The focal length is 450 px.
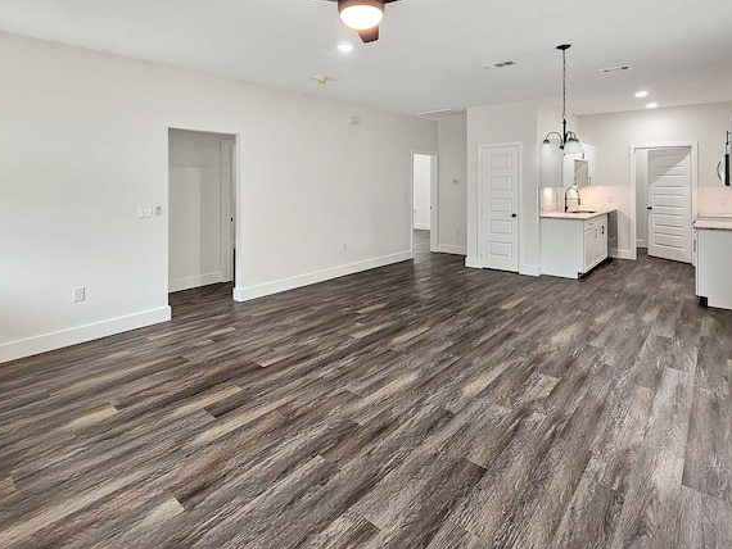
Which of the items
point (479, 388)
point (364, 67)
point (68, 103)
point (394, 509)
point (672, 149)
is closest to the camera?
point (394, 509)

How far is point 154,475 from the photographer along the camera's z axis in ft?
7.61

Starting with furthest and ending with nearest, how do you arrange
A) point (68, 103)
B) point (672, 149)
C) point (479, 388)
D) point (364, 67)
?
point (672, 149) → point (364, 67) → point (68, 103) → point (479, 388)

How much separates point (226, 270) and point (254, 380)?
12.5 ft

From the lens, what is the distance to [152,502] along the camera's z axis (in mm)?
2116

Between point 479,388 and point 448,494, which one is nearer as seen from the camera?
point 448,494

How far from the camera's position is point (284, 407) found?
9.92 feet

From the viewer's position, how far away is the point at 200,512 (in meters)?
2.05

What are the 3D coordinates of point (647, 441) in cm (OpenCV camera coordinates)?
(158, 94, 258)

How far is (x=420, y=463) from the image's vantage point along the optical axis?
2403mm

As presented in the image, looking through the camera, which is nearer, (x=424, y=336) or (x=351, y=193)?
(x=424, y=336)

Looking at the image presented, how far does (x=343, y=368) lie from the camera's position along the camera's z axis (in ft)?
11.9

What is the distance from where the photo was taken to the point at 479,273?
732 cm

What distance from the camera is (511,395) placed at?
315 centimetres

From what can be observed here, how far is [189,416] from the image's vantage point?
2.92 m

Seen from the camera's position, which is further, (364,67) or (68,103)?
(364,67)

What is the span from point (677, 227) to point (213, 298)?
8007mm

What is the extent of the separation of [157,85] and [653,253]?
29.0ft

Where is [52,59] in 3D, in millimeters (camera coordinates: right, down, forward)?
(-2797, -1917, 3908)

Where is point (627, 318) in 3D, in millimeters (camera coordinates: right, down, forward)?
(2793, 470, 4867)

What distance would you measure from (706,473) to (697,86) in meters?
5.85

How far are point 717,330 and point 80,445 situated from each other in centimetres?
543

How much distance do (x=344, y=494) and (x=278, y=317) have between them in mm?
3106
